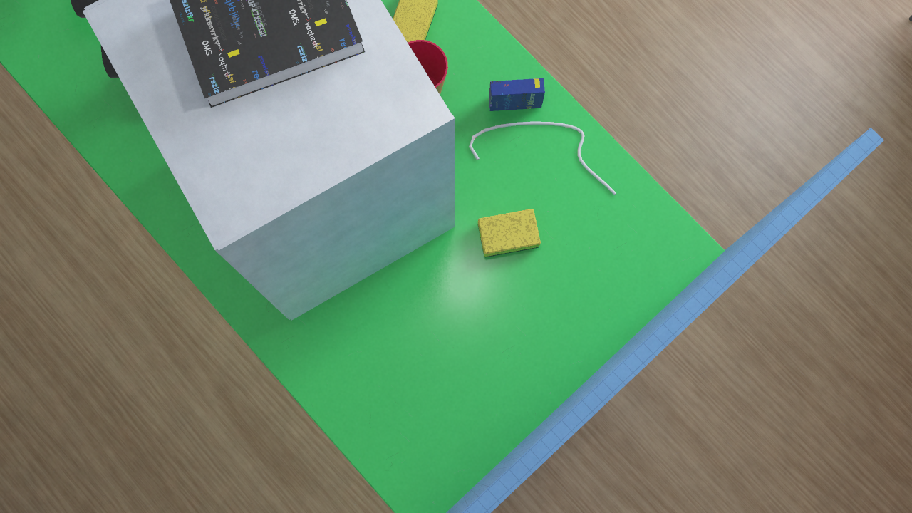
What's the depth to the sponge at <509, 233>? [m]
1.70 m.
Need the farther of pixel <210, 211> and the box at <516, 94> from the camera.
That's the box at <516, 94>.
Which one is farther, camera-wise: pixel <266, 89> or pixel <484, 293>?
Pixel <484, 293> is farther.
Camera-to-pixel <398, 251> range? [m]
That's 1.67 m.
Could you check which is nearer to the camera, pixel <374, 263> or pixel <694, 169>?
Pixel <374, 263> is closest.
